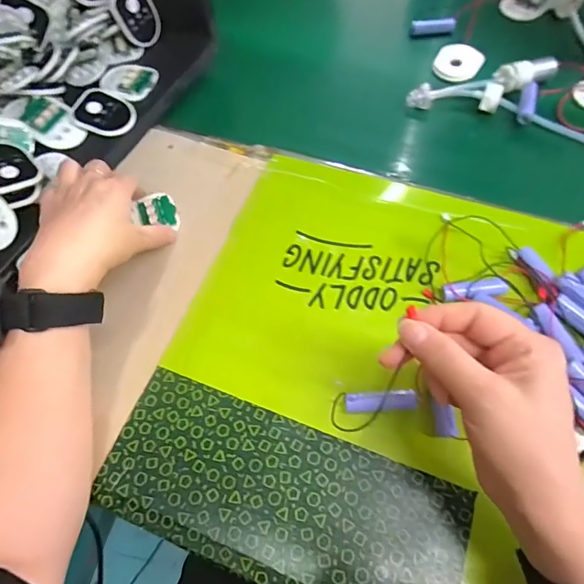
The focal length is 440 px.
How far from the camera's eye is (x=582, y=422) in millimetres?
306

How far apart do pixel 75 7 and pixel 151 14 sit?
0.271ft

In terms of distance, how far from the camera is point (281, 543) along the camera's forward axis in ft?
0.94

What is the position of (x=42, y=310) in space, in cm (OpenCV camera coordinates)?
(-15.8, 1.2, 27.8)

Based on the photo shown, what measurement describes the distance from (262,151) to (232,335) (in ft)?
0.68

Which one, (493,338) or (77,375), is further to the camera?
(77,375)

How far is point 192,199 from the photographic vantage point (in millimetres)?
428

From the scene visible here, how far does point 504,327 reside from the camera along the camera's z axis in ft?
0.77

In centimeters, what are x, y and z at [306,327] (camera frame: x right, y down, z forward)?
(1.2, 2.9, 36.0)

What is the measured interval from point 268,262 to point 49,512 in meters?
0.24

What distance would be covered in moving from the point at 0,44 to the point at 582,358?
58.7 centimetres

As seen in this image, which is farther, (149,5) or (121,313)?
(149,5)

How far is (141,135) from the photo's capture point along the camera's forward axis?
1.535ft

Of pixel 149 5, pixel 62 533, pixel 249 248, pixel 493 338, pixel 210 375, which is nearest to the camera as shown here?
pixel 493 338

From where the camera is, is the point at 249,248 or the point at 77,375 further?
the point at 249,248

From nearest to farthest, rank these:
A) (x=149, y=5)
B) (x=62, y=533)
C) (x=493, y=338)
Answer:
1. (x=493, y=338)
2. (x=62, y=533)
3. (x=149, y=5)

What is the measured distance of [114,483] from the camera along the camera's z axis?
31.2 centimetres

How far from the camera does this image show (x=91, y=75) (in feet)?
1.63

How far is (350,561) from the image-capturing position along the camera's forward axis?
0.916ft

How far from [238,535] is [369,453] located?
103 mm

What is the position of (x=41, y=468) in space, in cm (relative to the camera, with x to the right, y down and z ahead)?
(-15.7, 11.1, 27.7)

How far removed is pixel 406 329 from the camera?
243 mm

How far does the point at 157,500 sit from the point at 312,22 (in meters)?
0.71
